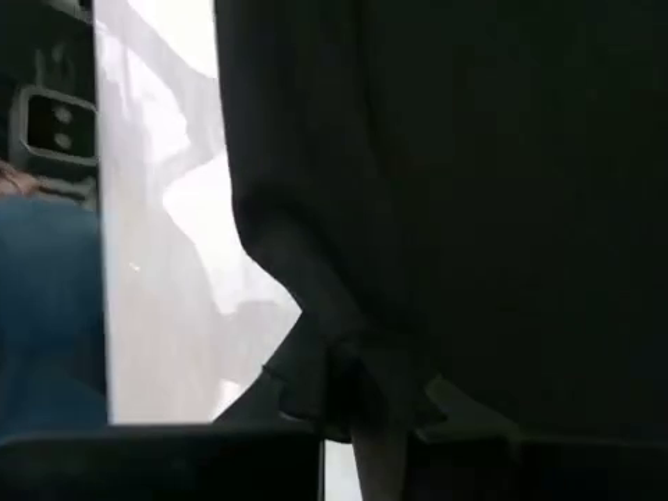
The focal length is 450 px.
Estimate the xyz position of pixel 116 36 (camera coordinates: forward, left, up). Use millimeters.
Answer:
(278, 141, 138)

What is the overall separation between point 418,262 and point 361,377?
6.0cm

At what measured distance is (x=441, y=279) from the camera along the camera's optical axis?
133mm

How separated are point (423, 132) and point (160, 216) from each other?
14.6cm

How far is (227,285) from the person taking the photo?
18.9 cm

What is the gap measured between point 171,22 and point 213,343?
174 millimetres

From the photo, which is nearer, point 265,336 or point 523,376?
point 523,376

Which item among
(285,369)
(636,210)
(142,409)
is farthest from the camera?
(142,409)

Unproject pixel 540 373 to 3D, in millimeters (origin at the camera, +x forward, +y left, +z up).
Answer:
(120, -53, -32)

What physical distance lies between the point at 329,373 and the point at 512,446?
41 millimetres

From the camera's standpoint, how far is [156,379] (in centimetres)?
21.5

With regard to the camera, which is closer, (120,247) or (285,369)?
(285,369)

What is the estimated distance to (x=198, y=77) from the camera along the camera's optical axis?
216 millimetres

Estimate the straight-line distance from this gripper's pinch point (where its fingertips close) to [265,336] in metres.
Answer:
0.071

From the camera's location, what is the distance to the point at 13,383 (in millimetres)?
641

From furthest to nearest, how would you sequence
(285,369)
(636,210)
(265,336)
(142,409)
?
(142,409) → (265,336) → (636,210) → (285,369)

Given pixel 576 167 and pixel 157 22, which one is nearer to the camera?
pixel 576 167

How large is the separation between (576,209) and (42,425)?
31.43 inches

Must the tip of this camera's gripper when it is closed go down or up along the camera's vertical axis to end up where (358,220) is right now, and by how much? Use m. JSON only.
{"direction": "up", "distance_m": 0.028}

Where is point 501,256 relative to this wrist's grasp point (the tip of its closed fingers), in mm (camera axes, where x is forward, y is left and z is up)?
(18, -44, 17)

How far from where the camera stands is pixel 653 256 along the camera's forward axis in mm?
113

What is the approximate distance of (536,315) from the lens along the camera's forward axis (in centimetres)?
12.2

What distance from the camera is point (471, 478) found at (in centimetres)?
4.6

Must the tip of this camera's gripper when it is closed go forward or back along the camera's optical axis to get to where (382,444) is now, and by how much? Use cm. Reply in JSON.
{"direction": "back", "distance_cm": 3.6}

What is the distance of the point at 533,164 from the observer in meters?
0.126

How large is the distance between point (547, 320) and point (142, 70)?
0.803 feet

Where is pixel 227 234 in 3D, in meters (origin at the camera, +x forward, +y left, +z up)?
(0.192, 0.047, 0.007)
